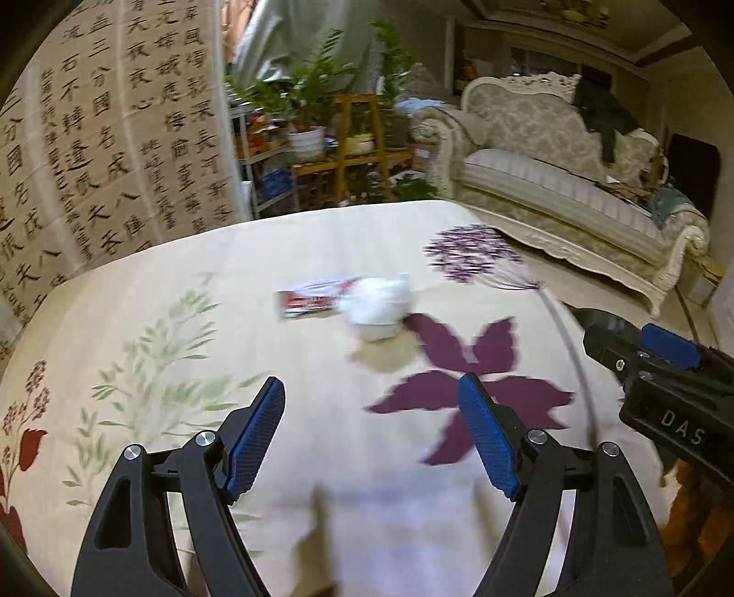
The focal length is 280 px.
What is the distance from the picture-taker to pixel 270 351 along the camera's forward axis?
0.191 m

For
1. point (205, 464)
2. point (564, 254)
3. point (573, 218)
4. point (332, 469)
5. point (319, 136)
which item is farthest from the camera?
point (564, 254)

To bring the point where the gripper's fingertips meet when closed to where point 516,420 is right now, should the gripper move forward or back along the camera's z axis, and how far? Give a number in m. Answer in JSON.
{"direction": "back", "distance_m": 0.050}

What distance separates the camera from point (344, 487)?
125mm

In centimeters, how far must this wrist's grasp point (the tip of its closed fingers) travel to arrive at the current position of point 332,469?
5.5

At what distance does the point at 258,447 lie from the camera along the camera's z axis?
0.084m

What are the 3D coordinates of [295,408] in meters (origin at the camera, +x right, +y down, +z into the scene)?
(-0.045, 0.060, 0.160)

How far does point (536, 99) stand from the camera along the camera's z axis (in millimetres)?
1299

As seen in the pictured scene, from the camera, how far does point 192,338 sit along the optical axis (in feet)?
0.650

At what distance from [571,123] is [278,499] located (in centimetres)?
224.5

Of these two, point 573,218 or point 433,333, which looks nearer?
point 433,333

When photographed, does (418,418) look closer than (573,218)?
Yes

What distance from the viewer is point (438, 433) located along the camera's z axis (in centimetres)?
14.6

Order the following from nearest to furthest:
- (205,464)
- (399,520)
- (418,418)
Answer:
1. (205,464)
2. (399,520)
3. (418,418)

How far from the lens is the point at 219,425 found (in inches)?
5.79

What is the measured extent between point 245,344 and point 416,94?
11.341 feet

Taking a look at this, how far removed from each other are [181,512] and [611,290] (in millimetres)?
1882

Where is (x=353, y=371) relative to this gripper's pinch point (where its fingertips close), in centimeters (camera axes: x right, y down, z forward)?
(-1.1, 0.6, 4.9)

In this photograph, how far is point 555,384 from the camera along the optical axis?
161 millimetres

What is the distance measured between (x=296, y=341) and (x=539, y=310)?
202 millimetres

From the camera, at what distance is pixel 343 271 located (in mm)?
258

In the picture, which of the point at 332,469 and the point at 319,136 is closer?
the point at 332,469

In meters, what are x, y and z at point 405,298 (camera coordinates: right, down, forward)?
(0.023, -0.007, 0.186)

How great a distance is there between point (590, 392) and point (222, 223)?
1085 millimetres

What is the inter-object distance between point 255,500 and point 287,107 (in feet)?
4.150

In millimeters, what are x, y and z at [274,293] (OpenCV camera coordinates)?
(-85, -13, 237)

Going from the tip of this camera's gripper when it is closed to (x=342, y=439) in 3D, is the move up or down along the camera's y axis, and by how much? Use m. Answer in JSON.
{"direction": "down", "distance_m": 0.038}
